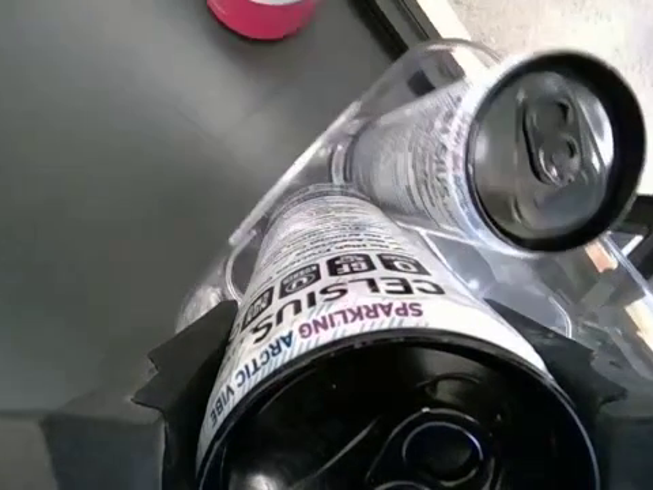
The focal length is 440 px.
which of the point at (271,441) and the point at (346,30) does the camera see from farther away The point at (346,30) is farther.
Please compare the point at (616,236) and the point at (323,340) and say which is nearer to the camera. The closer one is the point at (323,340).
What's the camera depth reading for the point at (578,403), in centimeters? It's roughly 6.8cm from the lens.
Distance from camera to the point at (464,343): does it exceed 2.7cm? yes
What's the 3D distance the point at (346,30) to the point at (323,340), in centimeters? Close to 24.2cm.
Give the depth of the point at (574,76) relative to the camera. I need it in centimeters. It's about 11.5cm away.
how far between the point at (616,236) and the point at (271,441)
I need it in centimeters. They're about 33.9cm apart.
